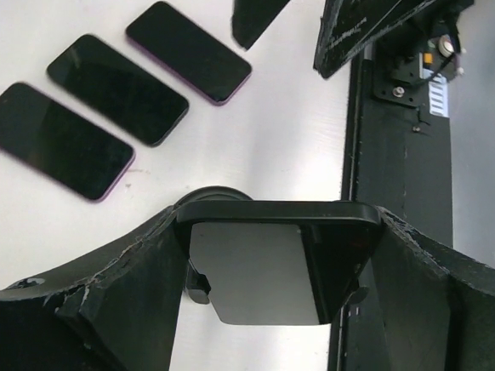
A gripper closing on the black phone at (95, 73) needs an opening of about 6.8 cm.
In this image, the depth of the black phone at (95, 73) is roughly 40.6 cm.
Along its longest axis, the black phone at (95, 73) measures 14.8 cm.
